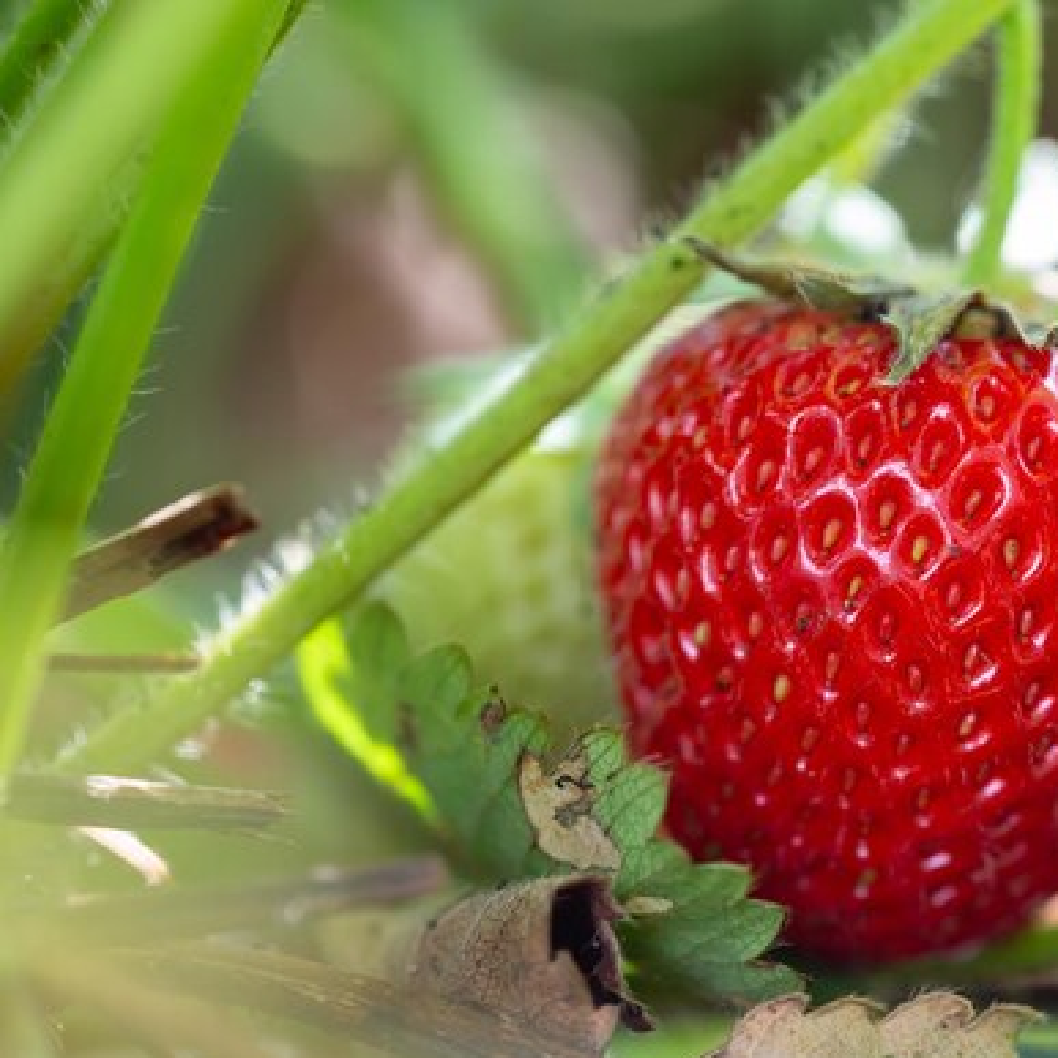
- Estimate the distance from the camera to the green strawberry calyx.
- The camera sees the green strawberry calyx at a depth of 15.4 cm.
